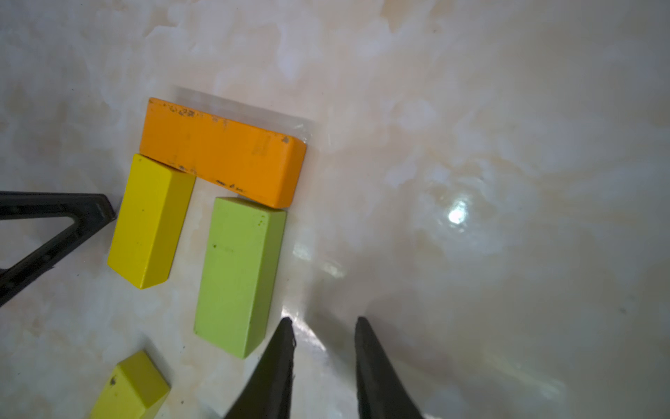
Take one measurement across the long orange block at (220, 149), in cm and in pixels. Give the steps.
Real size ≈ 2.7 cm
Edge pixels: (211, 181), (229, 120)
Size in the image = √((229 - 211)² + (181 - 120)²) = 64 px
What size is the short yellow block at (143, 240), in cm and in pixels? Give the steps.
Real size ≈ 6.0 cm
Edge pixels: (132, 283), (165, 165)
Size in the image = √((165 - 132)² + (283 - 165)²) = 123 px
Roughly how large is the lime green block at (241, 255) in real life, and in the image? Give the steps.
Real size ≈ 6.1 cm
Edge pixels: (224, 350), (251, 202)
Size in the image = √((251 - 224)² + (350 - 202)²) = 150 px
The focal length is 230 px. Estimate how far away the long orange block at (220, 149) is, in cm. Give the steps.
Depth = focal length · real size / size in the image = 230 · 2.7 / 64 = 9.7 cm
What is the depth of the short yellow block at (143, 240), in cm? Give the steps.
Depth = focal length · real size / size in the image = 230 · 6.0 / 123 = 11.2 cm
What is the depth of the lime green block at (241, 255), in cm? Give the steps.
Depth = focal length · real size / size in the image = 230 · 6.1 / 150 = 9.4 cm
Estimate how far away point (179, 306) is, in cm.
12.9
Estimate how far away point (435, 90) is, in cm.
9.0
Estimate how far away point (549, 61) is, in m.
0.079
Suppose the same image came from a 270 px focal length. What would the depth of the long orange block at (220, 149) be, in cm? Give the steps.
Depth = focal length · real size / size in the image = 270 · 2.7 / 64 = 11.4 cm
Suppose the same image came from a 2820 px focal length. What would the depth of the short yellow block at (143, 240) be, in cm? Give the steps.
Depth = focal length · real size / size in the image = 2820 · 6.0 / 123 = 137.6 cm
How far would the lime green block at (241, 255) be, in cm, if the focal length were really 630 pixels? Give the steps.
Depth = focal length · real size / size in the image = 630 · 6.1 / 150 = 25.6 cm
